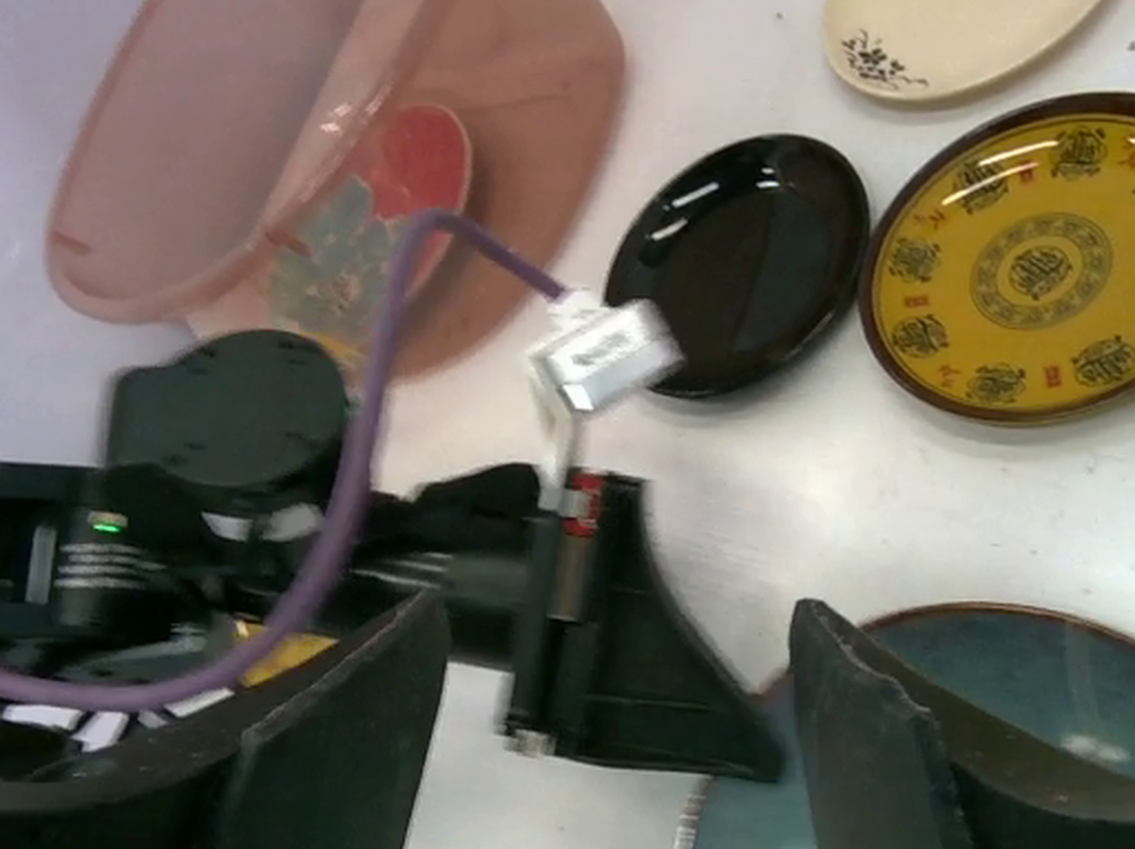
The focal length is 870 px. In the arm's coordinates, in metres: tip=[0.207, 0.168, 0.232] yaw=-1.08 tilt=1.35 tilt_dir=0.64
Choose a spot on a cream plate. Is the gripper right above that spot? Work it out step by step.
Cream plate: at (906, 38)
Spot straight below the gripper: (959, 773)
Offset right in the image ≈ 0.025 m (measured in the arm's xy plane; from this camera angle, the point appears left of the landing spot)
Offset up in the image ≈ 0.359 m
Image right, in the arm's axes = (cos(yaw), sin(yaw)) = (cos(-1.08), sin(-1.08)) = (0.471, -0.882)
Image up, in the arm's axes = (-sin(yaw), cos(yaw)) = (0.882, 0.471)
Move = offset right × image right + offset up × image up = 0.025 × (0.471, -0.882) + 0.359 × (0.882, 0.471) = (0.328, 0.147) m
New position = tip + move = (0.207, 0.168) + (0.328, 0.147) = (0.535, 0.315) m
Distance to move = √(0.328² + 0.147²) = 0.359 m
Lined up (within 0.02 m)? 0.359 ≥ 0.02, so no
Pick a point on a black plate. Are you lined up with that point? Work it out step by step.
Black plate: at (748, 248)
Spot straight below the gripper: (959, 773)
Offset right in the image ≈ -0.068 m
Offset up in the image ≈ 0.265 m
Image right, in the arm's axes = (cos(yaw), sin(yaw)) = (cos(-1.08), sin(-1.08)) = (0.471, -0.882)
Image up, in the arm's axes = (-sin(yaw), cos(yaw)) = (0.882, 0.471)
Move = offset right × image right + offset up × image up = -0.068 × (0.471, -0.882) + 0.265 × (0.882, 0.471) = (0.202, 0.185) m
New position = tip + move = (0.207, 0.168) + (0.202, 0.185) = (0.409, 0.353) m
Distance to move = √(0.202² + 0.185²) = 0.274 m
Lined up (within 0.02 m)? 0.274 ≥ 0.02, so no
